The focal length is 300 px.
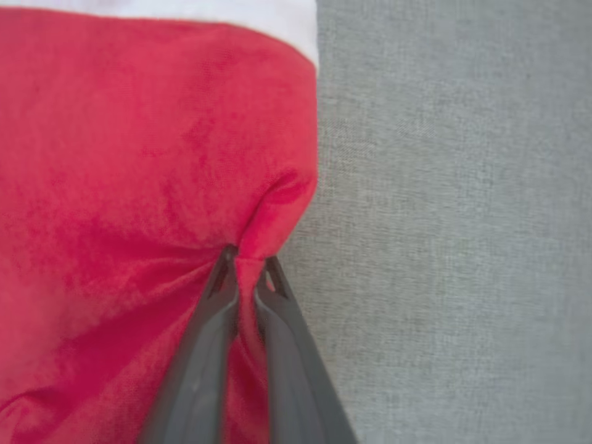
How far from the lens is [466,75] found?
0.156 m

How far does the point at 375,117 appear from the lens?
14.2cm

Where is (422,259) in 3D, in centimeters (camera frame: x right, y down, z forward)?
(5.6, 1.7, 14.2)

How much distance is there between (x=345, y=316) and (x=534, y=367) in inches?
4.14

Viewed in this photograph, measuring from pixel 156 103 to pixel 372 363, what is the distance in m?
0.139

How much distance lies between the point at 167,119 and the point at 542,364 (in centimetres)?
20.8

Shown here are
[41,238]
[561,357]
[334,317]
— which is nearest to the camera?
[41,238]

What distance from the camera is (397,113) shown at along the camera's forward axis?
14.5 centimetres

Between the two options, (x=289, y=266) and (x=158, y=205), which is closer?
(x=158, y=205)

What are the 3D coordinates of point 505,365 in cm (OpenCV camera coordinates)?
(10.2, 7.0, 15.0)

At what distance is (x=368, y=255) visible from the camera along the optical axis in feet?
0.445

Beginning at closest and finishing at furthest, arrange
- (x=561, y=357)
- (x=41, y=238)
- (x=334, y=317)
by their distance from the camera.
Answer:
(x=41, y=238) < (x=334, y=317) < (x=561, y=357)

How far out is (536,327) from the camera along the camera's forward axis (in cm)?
15.5

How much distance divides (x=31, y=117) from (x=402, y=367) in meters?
0.186

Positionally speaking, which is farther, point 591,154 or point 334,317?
point 591,154

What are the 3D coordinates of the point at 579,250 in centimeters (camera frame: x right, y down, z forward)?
(14.4, 1.4, 16.3)

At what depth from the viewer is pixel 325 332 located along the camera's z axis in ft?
0.422

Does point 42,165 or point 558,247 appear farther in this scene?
point 558,247

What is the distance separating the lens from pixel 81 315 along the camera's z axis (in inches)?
3.74

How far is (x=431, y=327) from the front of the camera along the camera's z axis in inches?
5.56

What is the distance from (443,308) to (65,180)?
6.65 inches

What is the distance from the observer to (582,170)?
0.168 meters

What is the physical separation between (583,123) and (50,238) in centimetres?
25.7
